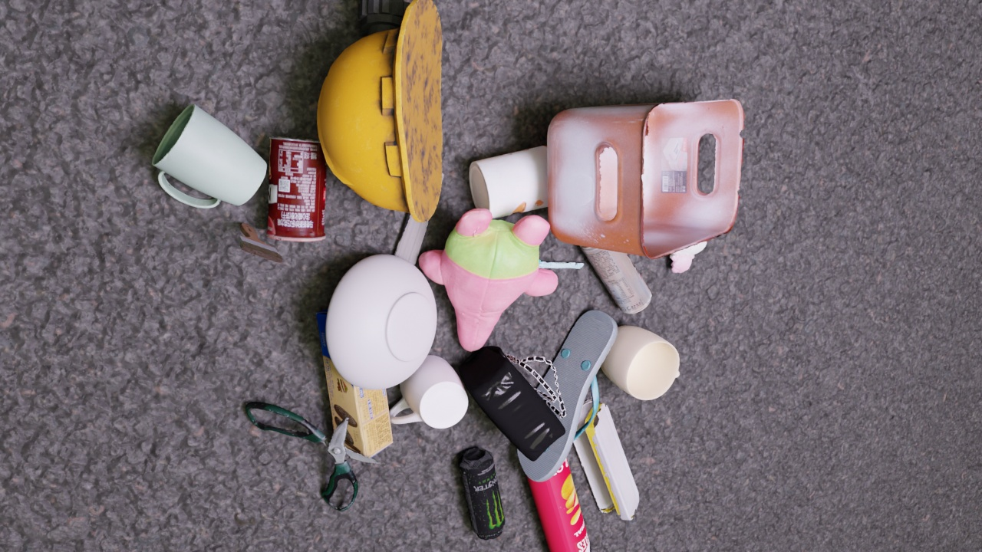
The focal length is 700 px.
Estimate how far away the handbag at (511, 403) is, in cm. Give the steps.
Edge pixels: (481, 347), (562, 436)
Actual size across the line of sight ≈ 17.0 cm
Size in the image = √((562 - 481)² + (436 - 347)²) = 120 px
Depth = focal length · actual size / size in the image = 700 · 17.0 / 120 = 99.2 cm
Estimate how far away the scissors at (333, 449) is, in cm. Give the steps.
Edge pixels: (249, 401), (347, 508)
Actual size across the line of sight ≈ 19.5 cm
Size in the image = √((347 - 249)² + (508 - 401)²) = 145 px
Depth = focal length · actual size / size in the image = 700 · 19.5 / 145 = 94.1 cm
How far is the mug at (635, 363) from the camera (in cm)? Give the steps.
Edge pixels: (612, 346), (678, 376)
Actual size across the line of sight ≈ 11.1 cm
Size in the image = √((678 - 612)² + (376 - 346)²) = 72 px
Depth = focal length · actual size / size in the image = 700 · 11.1 / 72 = 107.9 cm
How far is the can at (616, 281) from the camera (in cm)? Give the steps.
Edge pixels: (591, 248), (635, 314)
Actual size across the line of sight ≈ 11.8 cm
Size in the image = √((635 - 591)² + (314 - 248)²) = 79 px
Depth = focal length · actual size / size in the image = 700 · 11.8 / 79 = 104.6 cm
